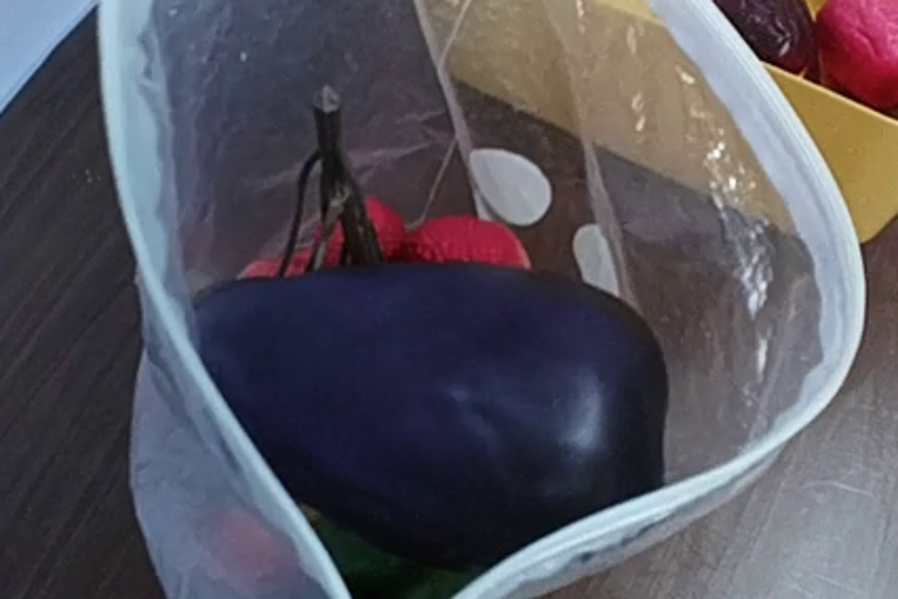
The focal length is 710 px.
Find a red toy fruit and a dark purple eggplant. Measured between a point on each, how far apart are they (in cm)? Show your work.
Red toy fruit: at (877, 30), depth ≈ 28.5 cm
Dark purple eggplant: at (456, 410), depth ≈ 13.2 cm
Gap in the image plane ≈ 30.9 cm
Depth gap = 28.5 - 13.2 = 15.3 cm
Distance = sqrt(gap in the image plane^2 + depth gap^2) = sqrt(30.9^2 + 15.3^2) = 34.5 cm
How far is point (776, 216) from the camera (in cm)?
12.6
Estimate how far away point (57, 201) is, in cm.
44.4
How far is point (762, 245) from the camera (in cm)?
13.1
